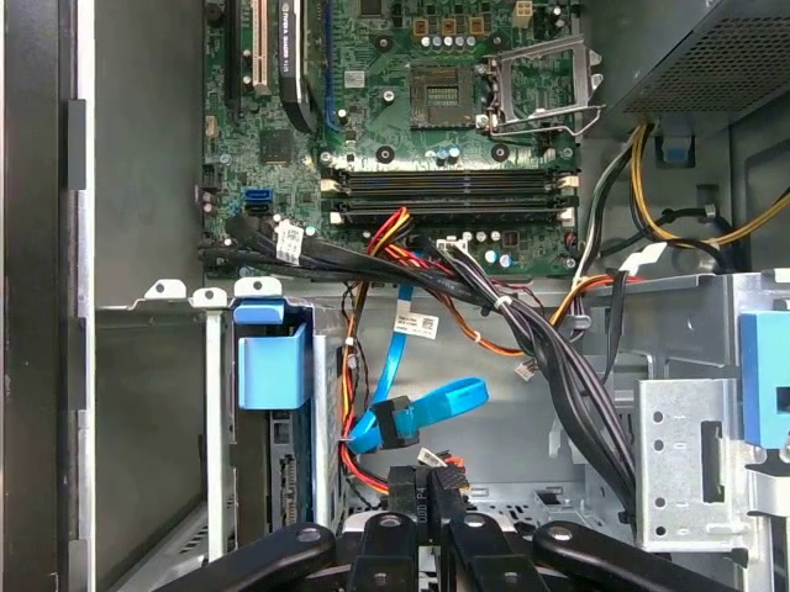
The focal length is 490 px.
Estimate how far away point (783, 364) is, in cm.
16.1
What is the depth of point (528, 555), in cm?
10.9
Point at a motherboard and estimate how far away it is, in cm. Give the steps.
Position in the image: (354, 110)
Opposite edges: (205, 129), (576, 138)
Span in pixels = √((576 − 205)² + (138 − 129)²) = 371 px
Real span ≈ 24.1 cm
Depth = focal length × real span / span in pixels = 490 × 24.1 / 371 = 31.8 cm
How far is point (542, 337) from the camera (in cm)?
24.7
